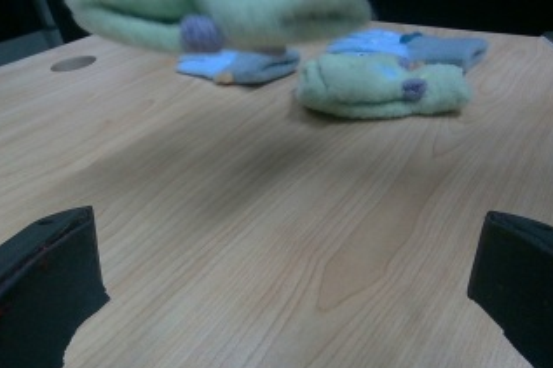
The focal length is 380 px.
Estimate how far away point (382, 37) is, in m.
0.355
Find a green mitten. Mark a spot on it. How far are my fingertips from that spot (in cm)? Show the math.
Where the fingertips would meet: at (281, 234), depth: about 11.4 cm
Green mitten: at (358, 88), depth: about 24.9 cm
Forward = object depth - fingertip depth = 24.9 - 11.4 = 13.5 cm
Right of the fingertips: about 6.2 cm
Down from the fingertips: about -8.8 cm
Straight-line distance = sqrt(forward^2 + right^2 + down^2) = sqrt(13.5^2 + 6.2^2 + (-8.8)^2) = 17.3 cm
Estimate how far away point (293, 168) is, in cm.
22.5
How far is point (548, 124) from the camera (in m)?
0.235
